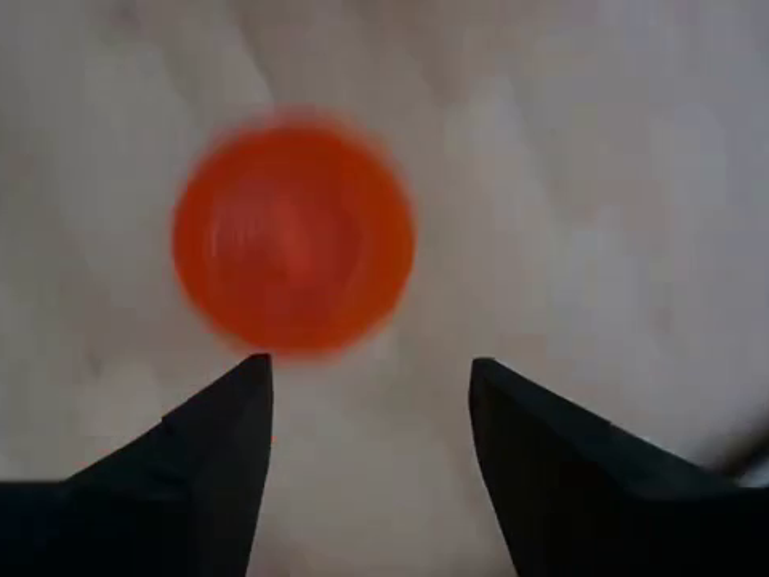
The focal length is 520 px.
**The red-orange bowl located at (x=293, y=238) less wide than 20 cm?**
Yes

